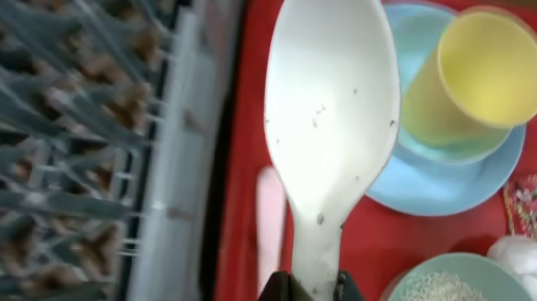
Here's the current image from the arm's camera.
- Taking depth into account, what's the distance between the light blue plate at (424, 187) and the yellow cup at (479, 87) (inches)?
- roughly 3.6in
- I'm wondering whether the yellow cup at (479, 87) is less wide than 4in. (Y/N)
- Y
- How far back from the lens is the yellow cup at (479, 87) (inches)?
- Its depth is about 8.5in.
